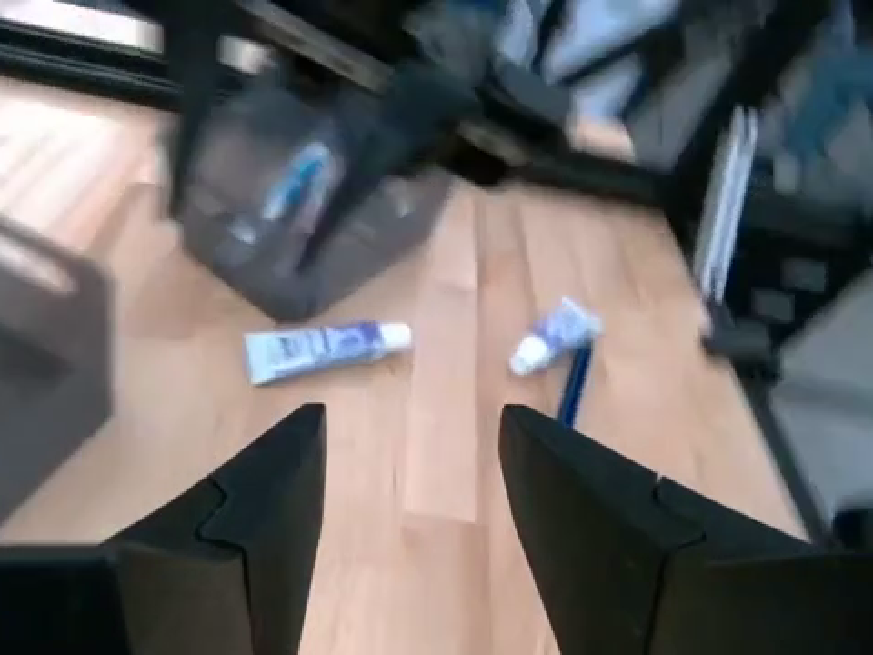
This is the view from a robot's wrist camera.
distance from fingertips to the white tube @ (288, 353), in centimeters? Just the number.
25.4
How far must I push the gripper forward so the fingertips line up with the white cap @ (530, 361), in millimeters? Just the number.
256
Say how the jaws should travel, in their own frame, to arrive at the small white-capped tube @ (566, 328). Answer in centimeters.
13.3 to the right, then 8.4 down, then 29.6 forward
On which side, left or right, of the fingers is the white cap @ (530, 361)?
right
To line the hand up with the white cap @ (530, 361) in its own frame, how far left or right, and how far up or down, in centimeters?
9.7 to the right, then 9.2 down
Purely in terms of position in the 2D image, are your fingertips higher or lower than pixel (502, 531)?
Higher
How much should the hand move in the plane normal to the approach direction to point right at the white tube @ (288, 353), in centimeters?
5.6 to the left, then 7.8 down
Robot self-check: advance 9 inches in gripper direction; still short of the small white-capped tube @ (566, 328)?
Yes
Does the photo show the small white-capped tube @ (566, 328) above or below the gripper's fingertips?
Above
